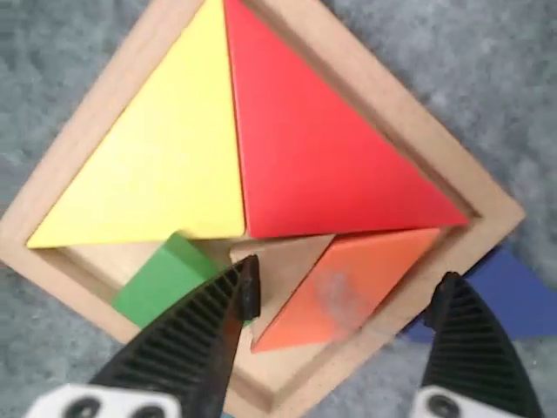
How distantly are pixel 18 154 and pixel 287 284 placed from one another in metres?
0.094

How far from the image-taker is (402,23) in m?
0.114

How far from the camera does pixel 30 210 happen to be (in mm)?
119

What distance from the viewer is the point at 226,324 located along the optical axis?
9.9 centimetres

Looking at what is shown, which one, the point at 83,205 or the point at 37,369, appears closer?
the point at 83,205

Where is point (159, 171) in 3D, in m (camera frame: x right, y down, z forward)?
(-0.038, -0.011, 0.116)

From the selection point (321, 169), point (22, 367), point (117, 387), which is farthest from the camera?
point (22, 367)

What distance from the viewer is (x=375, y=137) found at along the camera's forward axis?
0.113m

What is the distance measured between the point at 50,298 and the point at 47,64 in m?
0.079

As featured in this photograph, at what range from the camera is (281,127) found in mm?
112

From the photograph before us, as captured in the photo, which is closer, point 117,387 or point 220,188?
point 117,387

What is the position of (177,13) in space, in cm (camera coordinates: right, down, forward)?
(-2.9, -5.2, 10.4)

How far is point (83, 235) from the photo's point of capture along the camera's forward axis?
4.80 inches

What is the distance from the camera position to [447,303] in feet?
0.338

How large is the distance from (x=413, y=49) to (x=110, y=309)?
0.125m

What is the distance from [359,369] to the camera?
136 millimetres

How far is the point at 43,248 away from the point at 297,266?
82 millimetres

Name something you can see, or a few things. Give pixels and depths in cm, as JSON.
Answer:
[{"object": "big yellow wooden triangle", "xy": [157, 165], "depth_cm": 11.6}, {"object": "big red wooden triangle", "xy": [322, 148], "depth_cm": 11.4}, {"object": "orange wooden parallelogram", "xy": [348, 287], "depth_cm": 12.7}]
